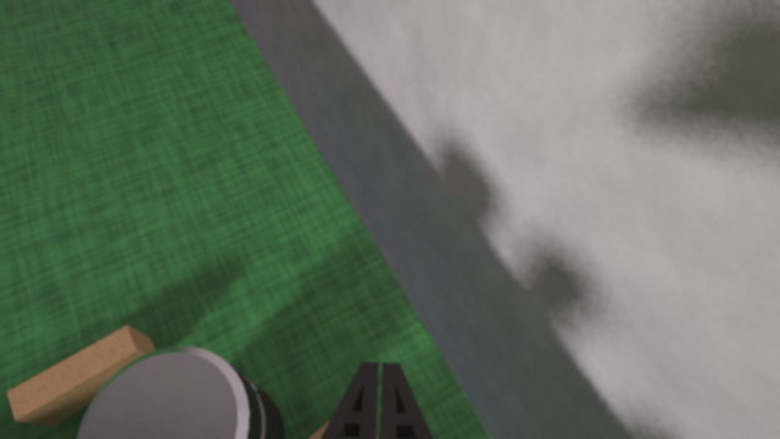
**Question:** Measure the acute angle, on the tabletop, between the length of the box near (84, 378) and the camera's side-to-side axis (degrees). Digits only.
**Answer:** 35

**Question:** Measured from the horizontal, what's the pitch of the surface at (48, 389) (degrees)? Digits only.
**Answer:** 0

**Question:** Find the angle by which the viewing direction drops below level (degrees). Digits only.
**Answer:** 61

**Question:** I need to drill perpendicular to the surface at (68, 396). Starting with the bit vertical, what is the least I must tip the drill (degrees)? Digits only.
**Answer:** 89

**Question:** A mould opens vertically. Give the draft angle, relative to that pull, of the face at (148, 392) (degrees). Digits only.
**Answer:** 90

